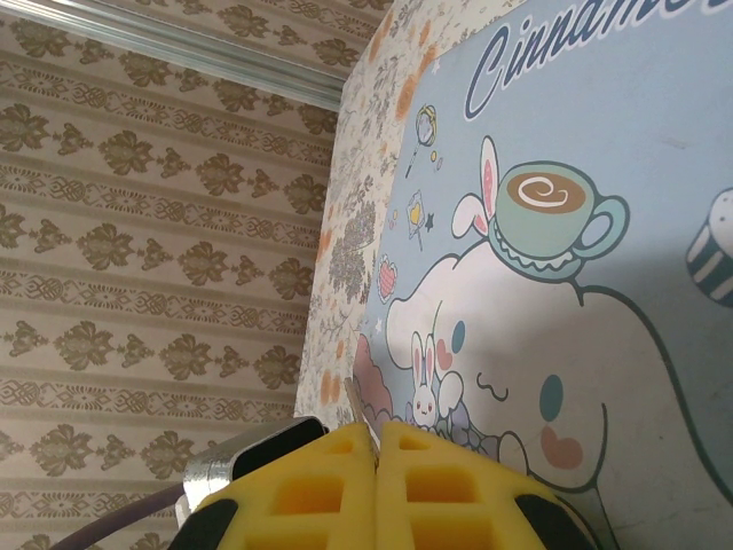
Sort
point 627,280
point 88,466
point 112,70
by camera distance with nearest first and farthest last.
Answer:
point 627,280 → point 88,466 → point 112,70

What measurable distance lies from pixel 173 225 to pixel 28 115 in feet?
0.790

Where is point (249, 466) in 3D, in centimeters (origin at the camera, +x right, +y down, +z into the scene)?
(-3.4, 5.5, 12.7)

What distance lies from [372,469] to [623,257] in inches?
2.04

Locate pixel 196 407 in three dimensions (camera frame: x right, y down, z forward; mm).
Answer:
(-257, 197, 660)

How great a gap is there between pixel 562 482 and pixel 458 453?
0.058 feet

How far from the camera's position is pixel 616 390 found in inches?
2.64

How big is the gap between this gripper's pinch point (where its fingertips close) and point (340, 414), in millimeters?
346

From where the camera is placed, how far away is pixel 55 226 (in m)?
0.618

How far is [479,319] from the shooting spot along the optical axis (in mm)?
105

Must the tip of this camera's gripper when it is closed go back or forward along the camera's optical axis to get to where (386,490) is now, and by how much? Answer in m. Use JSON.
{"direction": "back", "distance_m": 0.028}

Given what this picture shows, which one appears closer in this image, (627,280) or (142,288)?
(627,280)

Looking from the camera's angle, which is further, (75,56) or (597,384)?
(75,56)

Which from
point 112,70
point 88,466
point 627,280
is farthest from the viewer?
point 112,70

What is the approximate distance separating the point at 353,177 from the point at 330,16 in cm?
24.7

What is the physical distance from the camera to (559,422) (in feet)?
0.251

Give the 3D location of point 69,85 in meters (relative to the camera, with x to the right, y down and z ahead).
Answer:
(-0.434, -0.273, 0.637)

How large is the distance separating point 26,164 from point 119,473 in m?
0.450

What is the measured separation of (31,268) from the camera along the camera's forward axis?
23.83 inches

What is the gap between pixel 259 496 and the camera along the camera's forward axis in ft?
0.211

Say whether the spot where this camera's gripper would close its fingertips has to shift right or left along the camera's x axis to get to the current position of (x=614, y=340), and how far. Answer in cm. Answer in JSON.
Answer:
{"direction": "right", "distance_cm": 3.7}

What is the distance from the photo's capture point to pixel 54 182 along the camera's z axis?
62.2cm

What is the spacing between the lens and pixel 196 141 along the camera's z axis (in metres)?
0.690

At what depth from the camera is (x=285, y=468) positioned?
73 millimetres

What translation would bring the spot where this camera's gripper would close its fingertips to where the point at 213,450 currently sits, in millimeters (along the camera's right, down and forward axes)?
(-50, 19, 44)

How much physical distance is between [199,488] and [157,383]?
1.928 feet

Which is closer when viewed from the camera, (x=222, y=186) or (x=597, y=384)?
(x=597, y=384)
